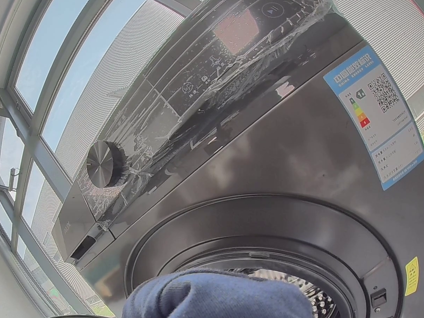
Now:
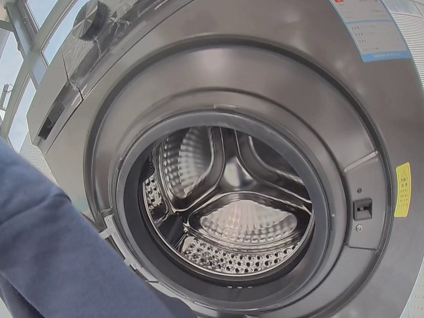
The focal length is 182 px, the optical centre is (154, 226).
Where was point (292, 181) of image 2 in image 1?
hidden
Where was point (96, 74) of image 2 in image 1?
[124, 220]
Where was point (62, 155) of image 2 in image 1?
[99, 276]
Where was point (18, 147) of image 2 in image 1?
[34, 225]
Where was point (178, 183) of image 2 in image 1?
hidden
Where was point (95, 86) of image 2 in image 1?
[125, 230]
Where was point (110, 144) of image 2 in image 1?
[149, 274]
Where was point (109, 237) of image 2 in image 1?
out of view
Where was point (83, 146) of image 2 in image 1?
[121, 273]
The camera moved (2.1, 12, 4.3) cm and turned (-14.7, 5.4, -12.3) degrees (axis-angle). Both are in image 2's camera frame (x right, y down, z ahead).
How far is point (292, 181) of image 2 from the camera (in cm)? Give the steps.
In image 1: hidden, so can't triangulate
Depth by eye ≈ 37.3 cm
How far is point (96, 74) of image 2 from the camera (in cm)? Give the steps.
In image 1: (124, 220)
Lens distortion: too large to triangulate
Depth by eye ≈ 19.1 cm
